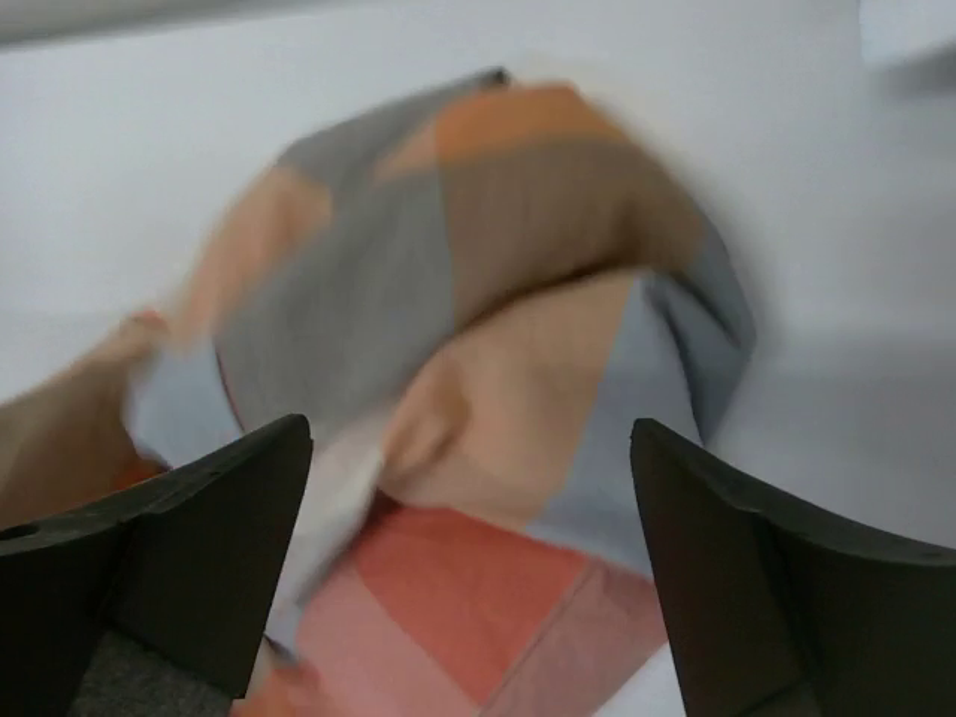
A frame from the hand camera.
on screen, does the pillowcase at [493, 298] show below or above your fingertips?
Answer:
Above.
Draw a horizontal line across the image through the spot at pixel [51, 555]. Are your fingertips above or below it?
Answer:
Above.
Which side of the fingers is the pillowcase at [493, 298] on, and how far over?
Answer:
0.6 cm to the right.
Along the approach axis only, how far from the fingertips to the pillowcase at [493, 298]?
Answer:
8.9 cm.
